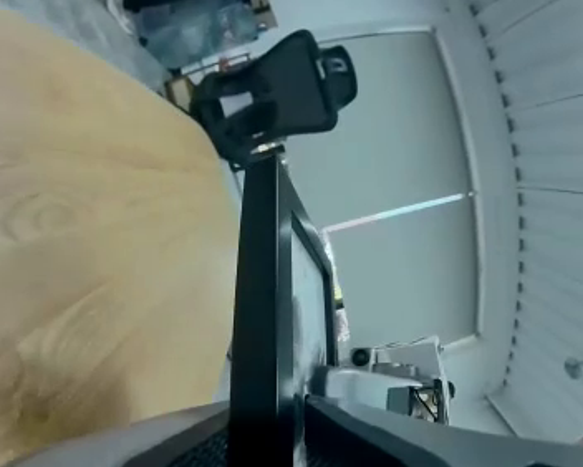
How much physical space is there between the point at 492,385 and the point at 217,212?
396.1 cm

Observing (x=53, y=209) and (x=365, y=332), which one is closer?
(x=53, y=209)

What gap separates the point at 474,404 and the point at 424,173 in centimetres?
302.2

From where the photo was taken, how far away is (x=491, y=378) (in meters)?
2.46

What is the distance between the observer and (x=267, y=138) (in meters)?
1.30

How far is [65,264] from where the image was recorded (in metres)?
0.15

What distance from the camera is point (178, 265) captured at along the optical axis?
0.34 metres

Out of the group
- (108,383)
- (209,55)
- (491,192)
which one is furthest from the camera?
(491,192)

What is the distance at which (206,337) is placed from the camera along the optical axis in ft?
1.14

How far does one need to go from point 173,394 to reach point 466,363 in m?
3.49

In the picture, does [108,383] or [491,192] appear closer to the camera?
[108,383]

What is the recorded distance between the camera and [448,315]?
2538mm

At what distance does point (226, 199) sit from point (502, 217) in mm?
2789

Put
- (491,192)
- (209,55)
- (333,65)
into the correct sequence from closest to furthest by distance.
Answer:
(333,65), (209,55), (491,192)

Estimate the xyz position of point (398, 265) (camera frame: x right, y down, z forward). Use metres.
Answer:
(1.096, 0.310, 2.457)

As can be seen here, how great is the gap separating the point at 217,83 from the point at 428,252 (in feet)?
7.81

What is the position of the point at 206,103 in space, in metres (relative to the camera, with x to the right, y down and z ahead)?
(-0.414, -0.664, 1.171)

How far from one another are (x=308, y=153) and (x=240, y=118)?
117.1 centimetres

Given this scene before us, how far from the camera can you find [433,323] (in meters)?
2.55

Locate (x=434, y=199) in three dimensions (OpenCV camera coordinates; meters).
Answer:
(1.440, -0.371, 2.386)

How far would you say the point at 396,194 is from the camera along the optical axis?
93.53 inches

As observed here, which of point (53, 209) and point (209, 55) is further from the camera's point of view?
point (209, 55)

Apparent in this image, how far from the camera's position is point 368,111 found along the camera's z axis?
2271 millimetres
